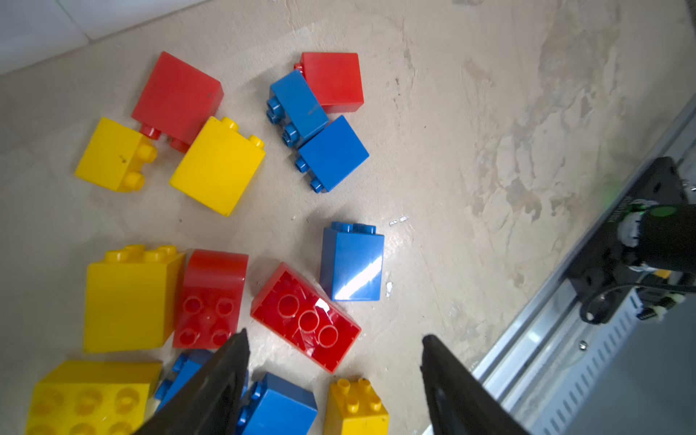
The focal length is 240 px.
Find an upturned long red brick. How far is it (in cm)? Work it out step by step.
Position in the image: (305, 320)
Endpoints: (263, 286), (349, 348)
Apparent span = sqrt((349 - 263)**2 + (348 - 286)**2) = 106 px
True span ~ 6.7 cm
Depth = focal length * true span / apparent span = 240 * 6.7 / 106 = 15.2 cm
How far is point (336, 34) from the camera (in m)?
0.176
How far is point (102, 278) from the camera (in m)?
0.113
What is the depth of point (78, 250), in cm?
13.5
